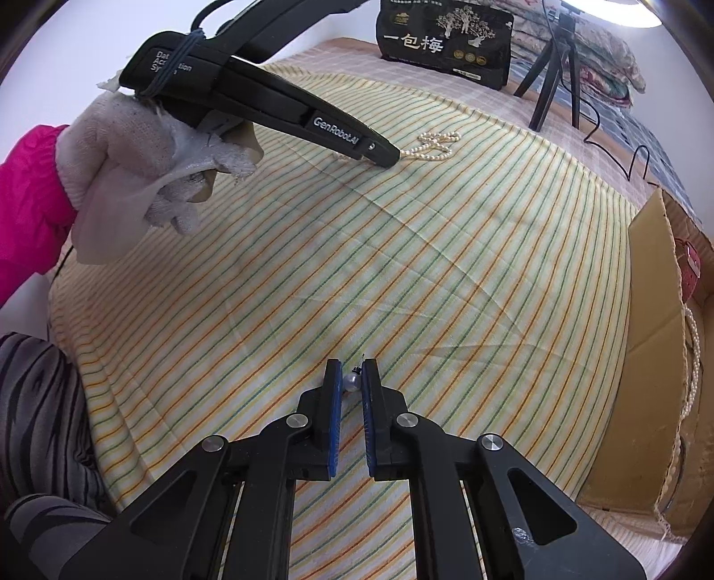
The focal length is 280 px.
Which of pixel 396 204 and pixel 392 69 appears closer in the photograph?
pixel 396 204

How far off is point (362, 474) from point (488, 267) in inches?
4.97

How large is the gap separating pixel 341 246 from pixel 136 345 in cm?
14.8

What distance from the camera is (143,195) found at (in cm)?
9.8

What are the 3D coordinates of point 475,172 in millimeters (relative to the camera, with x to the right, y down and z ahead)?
(97, -96, 183)

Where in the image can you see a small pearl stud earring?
[351,383]

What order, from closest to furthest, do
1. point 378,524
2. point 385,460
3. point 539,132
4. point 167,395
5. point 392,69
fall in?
point 385,460, point 378,524, point 167,395, point 539,132, point 392,69

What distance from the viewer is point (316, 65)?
34.2cm

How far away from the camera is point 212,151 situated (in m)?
0.105

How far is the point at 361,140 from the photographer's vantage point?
10.9 cm

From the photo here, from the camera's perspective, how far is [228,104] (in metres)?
0.073

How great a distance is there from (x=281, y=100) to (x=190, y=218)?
0.327ft

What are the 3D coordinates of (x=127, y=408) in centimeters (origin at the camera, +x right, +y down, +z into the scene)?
(-13.8, 6.9, 11.6)

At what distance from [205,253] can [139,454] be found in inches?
5.40

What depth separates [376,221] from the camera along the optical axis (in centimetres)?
16.3

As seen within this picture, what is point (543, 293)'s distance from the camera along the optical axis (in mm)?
132

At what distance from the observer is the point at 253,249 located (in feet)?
0.528
